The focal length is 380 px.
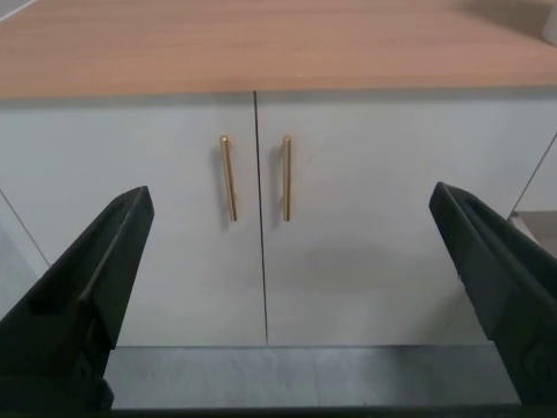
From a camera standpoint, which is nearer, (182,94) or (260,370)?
(182,94)

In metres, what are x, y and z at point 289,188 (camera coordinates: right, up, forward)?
(0.015, 0.028, 0.532)

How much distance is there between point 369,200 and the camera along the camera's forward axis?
583mm

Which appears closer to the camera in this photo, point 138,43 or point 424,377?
point 138,43

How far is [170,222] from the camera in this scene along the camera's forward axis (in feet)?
1.958

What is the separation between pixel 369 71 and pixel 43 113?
0.398 metres

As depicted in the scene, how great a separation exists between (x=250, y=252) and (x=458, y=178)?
0.347 meters

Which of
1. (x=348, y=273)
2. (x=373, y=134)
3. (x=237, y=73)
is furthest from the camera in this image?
(x=348, y=273)

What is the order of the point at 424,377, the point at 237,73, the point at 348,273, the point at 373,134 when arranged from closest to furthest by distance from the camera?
the point at 237,73
the point at 373,134
the point at 348,273
the point at 424,377

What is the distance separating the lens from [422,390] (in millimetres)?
910

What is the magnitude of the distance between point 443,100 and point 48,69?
0.483 m

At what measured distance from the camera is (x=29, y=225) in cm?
59.0

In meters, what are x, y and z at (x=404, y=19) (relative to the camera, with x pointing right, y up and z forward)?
(0.195, 0.295, 0.596)

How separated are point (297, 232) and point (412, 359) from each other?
572 mm

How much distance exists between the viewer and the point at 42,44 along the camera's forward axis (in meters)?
0.492

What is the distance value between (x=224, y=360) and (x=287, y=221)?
1.820ft

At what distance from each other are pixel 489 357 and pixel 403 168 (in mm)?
713

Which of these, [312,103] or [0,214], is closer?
[312,103]

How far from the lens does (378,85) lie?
0.439 m

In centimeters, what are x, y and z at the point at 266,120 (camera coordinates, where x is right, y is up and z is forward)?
(-1.6, 11.2, 48.1)

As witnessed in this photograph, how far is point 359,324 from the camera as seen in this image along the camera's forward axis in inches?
32.78

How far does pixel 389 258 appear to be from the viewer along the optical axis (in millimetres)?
682

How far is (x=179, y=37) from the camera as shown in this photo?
1.637 feet
